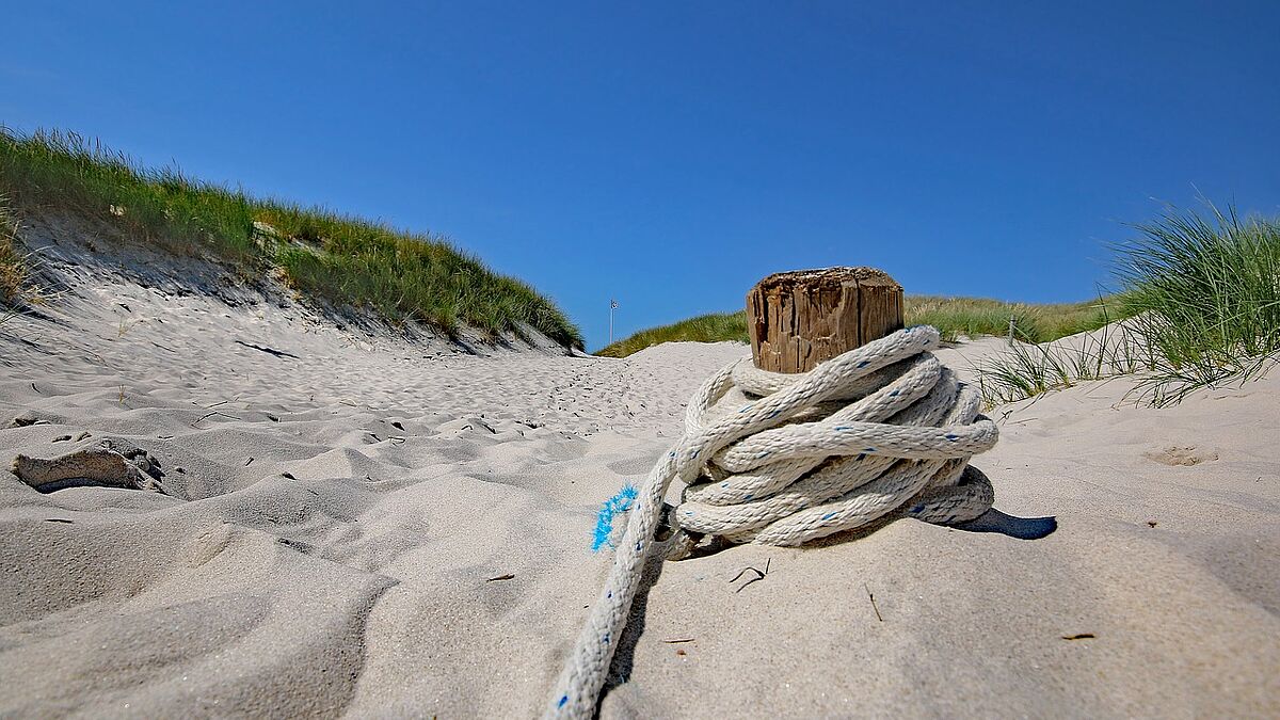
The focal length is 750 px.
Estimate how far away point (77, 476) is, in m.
0.796
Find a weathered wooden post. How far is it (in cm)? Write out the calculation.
Location: (819, 316)
Edges: (750, 333), (901, 293)
Apparent size = sqrt((901 - 750)^2 + (333 - 293)^2) = 156 px
Actual size: about 12.8 cm
Distance from the camera = focal length * actual size / apparent size = 750 * 12.8 / 156 = 61.5 cm
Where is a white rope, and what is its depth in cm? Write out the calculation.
Location: (796, 469)
Edges: (550, 703), (954, 381)
Apparent size = sqrt((954 - 550)^2 + (703 - 381)^2) = 517 px
Actual size: about 40.6 cm
Distance from the camera = focal length * actual size / apparent size = 750 * 40.6 / 517 = 58.9 cm
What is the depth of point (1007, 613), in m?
0.480
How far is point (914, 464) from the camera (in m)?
0.583
